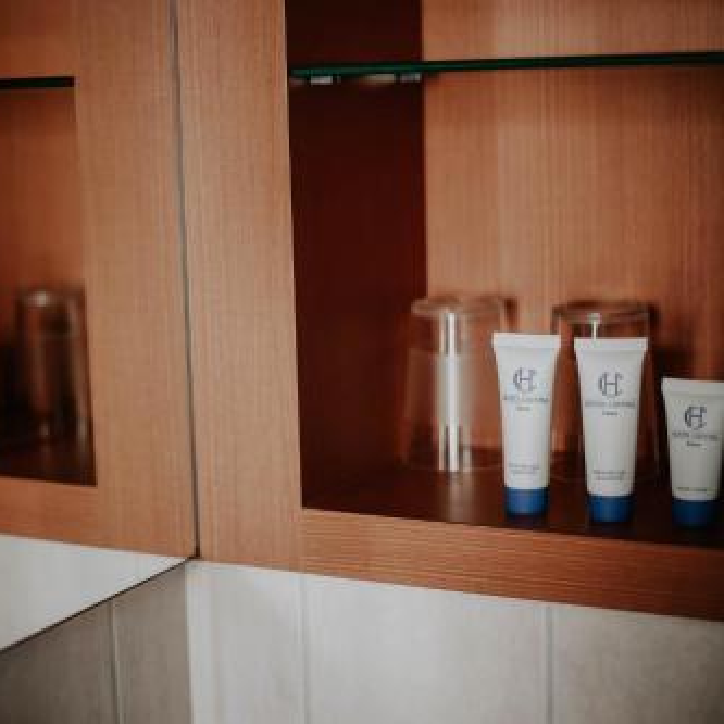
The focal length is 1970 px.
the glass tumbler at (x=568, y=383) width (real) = 5.9 cm
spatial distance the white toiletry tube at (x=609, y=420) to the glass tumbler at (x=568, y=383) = 10.4 cm
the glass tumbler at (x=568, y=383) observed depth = 121.0 cm
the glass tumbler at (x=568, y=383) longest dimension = 10.8 cm
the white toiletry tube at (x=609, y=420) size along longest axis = 10.3 cm
